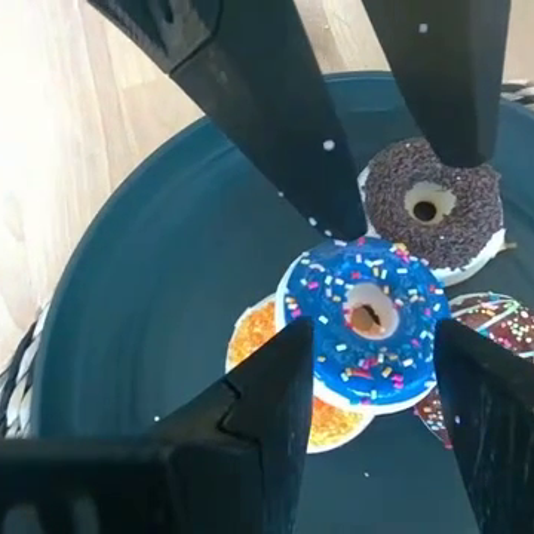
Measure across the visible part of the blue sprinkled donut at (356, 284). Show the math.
Real size ≈ 4.5 cm
Edge pixels: (342, 406), (375, 239)
Apparent size = √((375 - 342)² + (406 - 239)²) = 170 px
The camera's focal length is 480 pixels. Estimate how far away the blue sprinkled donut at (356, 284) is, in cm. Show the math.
Depth = focal length × real size / apparent size = 480 × 4.5 / 170 = 12.7 cm
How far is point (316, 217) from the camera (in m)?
0.08
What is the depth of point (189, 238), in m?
0.16
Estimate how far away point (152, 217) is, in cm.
15.6
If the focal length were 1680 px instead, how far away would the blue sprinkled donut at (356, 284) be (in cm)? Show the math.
Depth = focal length × real size / apparent size = 1680 × 4.5 / 170 = 44.5 cm
